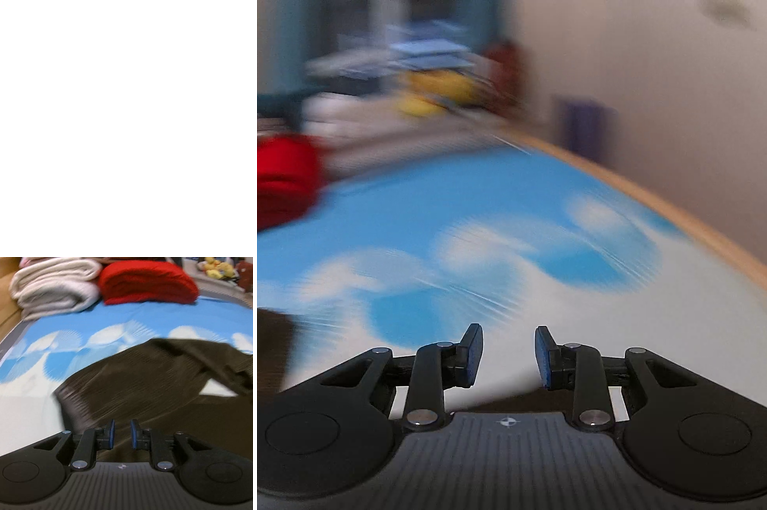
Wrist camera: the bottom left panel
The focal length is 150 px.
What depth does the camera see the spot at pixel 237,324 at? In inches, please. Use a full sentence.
Along the camera's viewing axis, the spot at pixel 237,324 is 23.2 in out.
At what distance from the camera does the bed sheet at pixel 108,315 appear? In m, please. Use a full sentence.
Along the camera's viewing axis, the bed sheet at pixel 108,315 is 0.645 m out.
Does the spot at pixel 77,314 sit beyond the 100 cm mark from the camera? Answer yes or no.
no
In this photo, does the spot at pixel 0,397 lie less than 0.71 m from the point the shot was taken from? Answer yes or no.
yes
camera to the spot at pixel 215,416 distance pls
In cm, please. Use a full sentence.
In this image, the depth of the spot at pixel 215,416 is roughly 25.9 cm.
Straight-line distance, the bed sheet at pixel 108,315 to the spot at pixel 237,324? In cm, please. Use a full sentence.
Measured in 3D, the distance from the bed sheet at pixel 108,315 to the spot at pixel 237,324 is 72.3 cm.
